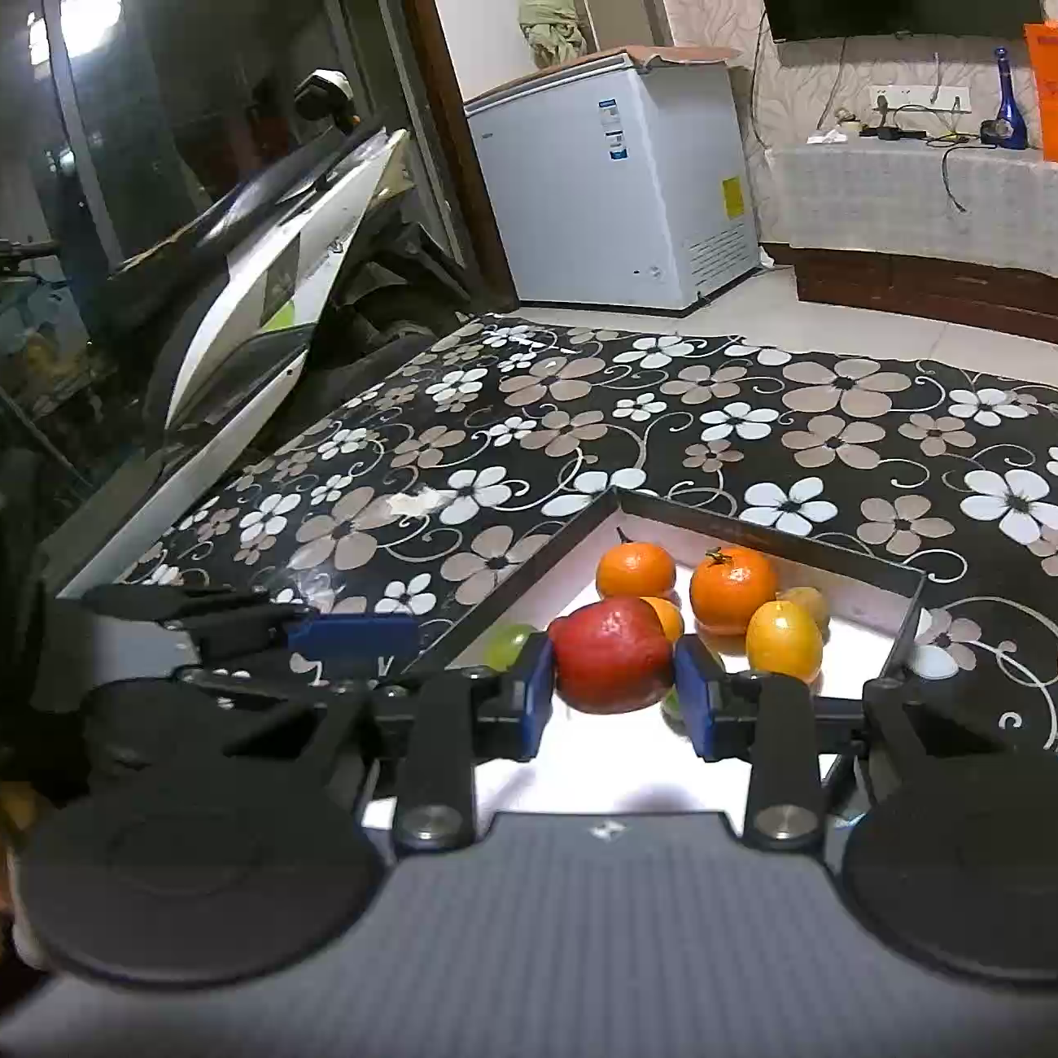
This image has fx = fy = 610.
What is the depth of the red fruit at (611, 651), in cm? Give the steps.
True span ≈ 2.7 cm
Opposite edges: (603, 600), (621, 712)
Span in pixels = sqrt((621 - 603)^2 + (712 - 600)^2) = 113 px
Distance from the camera = focal length * true span / span in pixels = 610 * 2.7 / 113 = 14.6 cm
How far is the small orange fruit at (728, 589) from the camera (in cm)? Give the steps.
True span ≈ 4.1 cm
Opposite edges: (699, 622), (761, 553)
Span in pixels = sqrt((761 - 699)^2 + (622 - 553)^2) = 93 px
Distance from the camera = focal length * true span / span in pixels = 610 * 4.1 / 93 = 26.9 cm
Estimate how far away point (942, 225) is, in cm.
133.6
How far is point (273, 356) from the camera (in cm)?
101.0
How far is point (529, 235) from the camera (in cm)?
209.1
